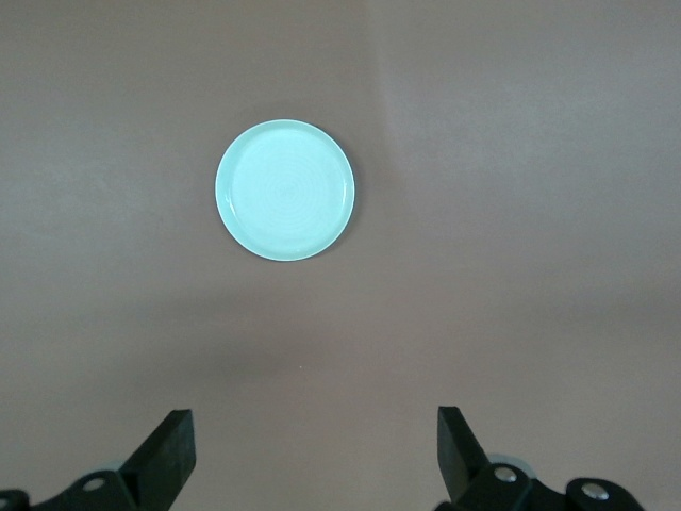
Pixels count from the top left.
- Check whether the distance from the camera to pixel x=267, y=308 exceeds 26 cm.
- yes
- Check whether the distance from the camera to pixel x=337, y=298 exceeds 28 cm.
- yes
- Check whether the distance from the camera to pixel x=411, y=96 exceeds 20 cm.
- yes
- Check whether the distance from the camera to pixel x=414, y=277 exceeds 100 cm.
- no
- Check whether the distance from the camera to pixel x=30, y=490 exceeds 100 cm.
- no
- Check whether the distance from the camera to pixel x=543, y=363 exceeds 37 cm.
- yes
